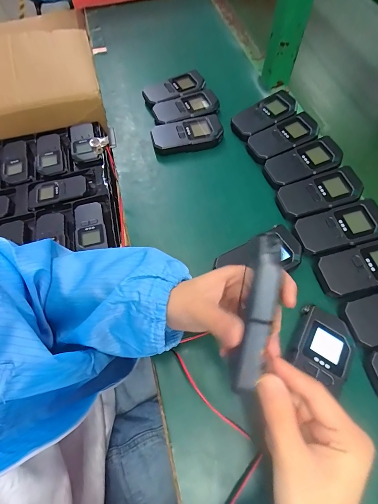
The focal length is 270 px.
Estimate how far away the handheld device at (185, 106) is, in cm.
47.9
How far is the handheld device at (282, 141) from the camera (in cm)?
44.1
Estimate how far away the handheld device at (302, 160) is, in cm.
41.6
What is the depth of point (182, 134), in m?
0.441
